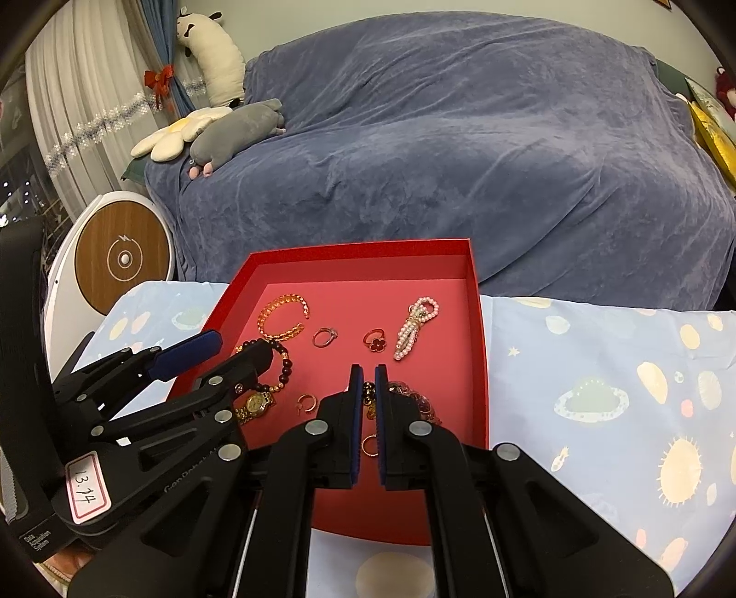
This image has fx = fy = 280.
1. The spot at <600, 189> is less than 100 cm from camera, true? Write 1 for yes and 0 for no.
1
2. What's the distance between the spot at <238, 297> and the spot at <508, 77> (cm)? Reply in plain English.
The vector from the spot at <238, 297> to the spot at <508, 77> has a length of 105.0 cm.
3. Checking: how far is the spot at <560, 313> from my camera right now (cm)? Reply in plain English.
The estimated depth of the spot at <560, 313> from the camera is 22.2 cm.
4. How far are the spot at <354, 406> and the spot at <560, 313> from each other (cm)? Reply in plain English.
The spot at <354, 406> and the spot at <560, 313> are 22.9 cm apart.
5. Which is nearer to us in this shot, the spot at <241, 378> or the spot at <238, 297>? Reply in plain English.
Of the spot at <241, 378> and the spot at <238, 297>, the lower depth value goes to the spot at <241, 378>.
6. Tell me the distance from the viewpoint to the spot at <413, 245>. I need it in cm. Reply in plain English.
The photo places the spot at <413, 245> at a depth of 26.4 cm.
7. Say the depth of the spot at <354, 406>. I need it in cm. Reply in plain English.
The z-distance from the camera to the spot at <354, 406> is 9.1 cm.
